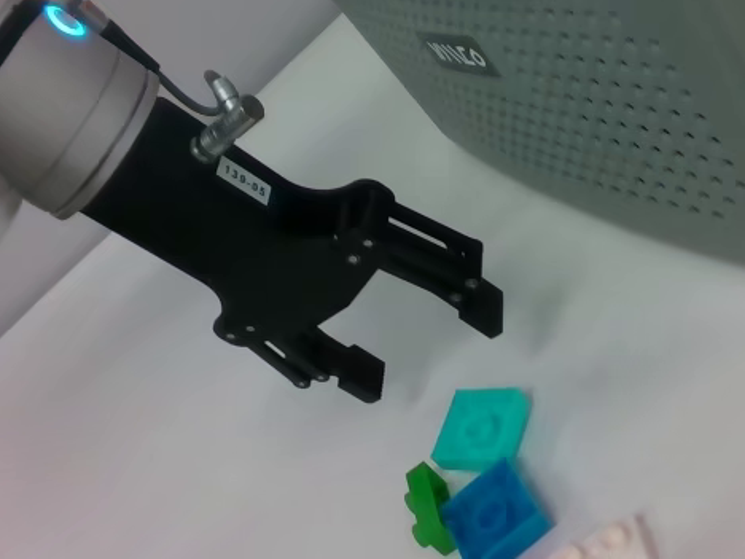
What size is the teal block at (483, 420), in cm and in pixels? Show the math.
True size ≈ 3.5 cm
Edges: (470, 471), (493, 387)
Apparent size = √((493 - 470)² + (471 - 387)²) = 87 px
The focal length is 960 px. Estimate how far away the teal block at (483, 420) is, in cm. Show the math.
Depth = focal length × true size / apparent size = 960 × 3.5 / 87 = 38.6 cm
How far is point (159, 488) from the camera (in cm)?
50.0
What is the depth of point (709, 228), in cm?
35.4
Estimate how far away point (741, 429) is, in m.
0.32
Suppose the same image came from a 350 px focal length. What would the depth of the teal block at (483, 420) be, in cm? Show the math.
Depth = focal length × true size / apparent size = 350 × 3.5 / 87 = 14.1 cm
